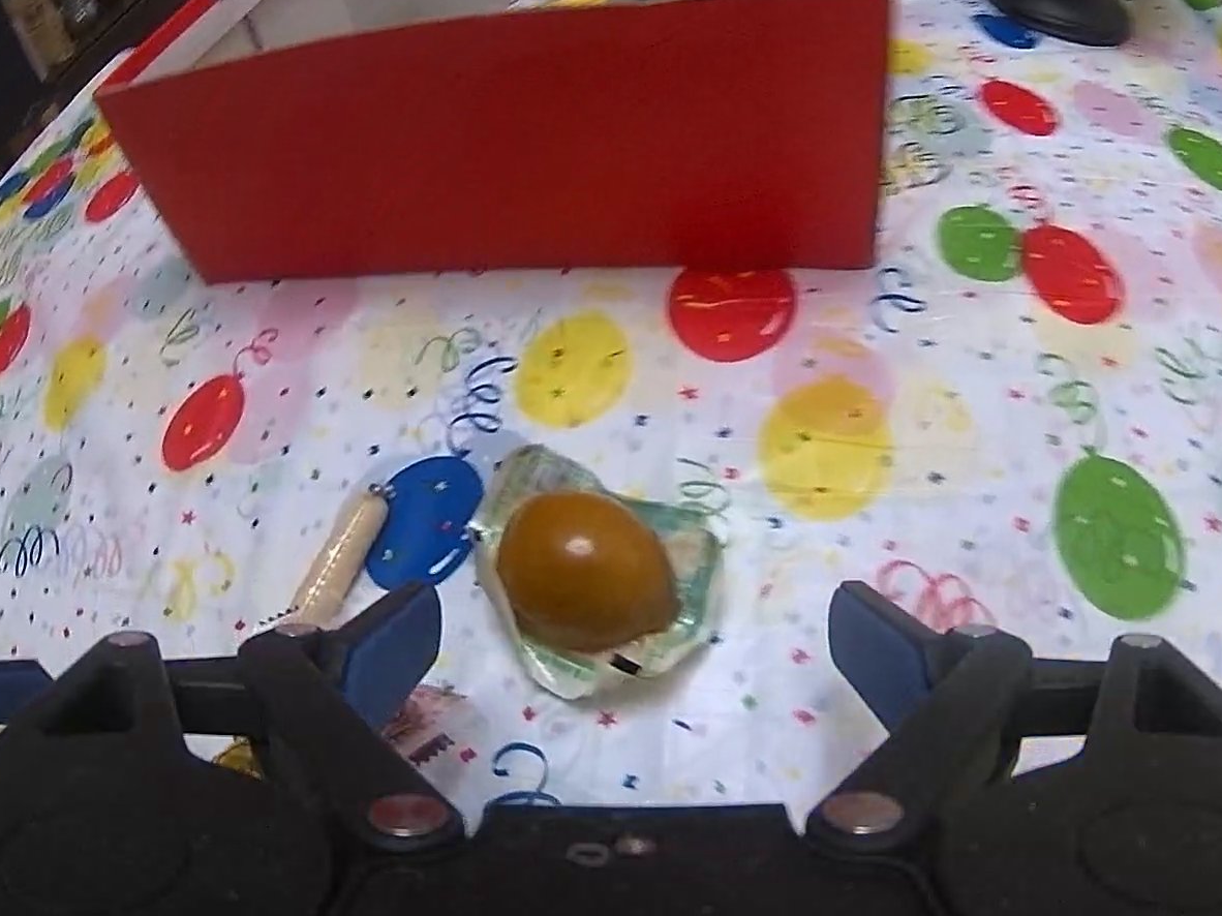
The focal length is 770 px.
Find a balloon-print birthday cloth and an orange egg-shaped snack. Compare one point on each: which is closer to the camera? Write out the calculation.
Balloon-print birthday cloth: pixel (1151, 364), depth ≈ 21.8 cm
Orange egg-shaped snack: pixel (582, 569), depth ≈ 17.2 cm
Comparison: 17.2 < 21.8
Closer: orange egg-shaped snack
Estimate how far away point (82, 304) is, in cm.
30.8
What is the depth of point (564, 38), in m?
0.19
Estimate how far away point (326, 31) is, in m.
0.36
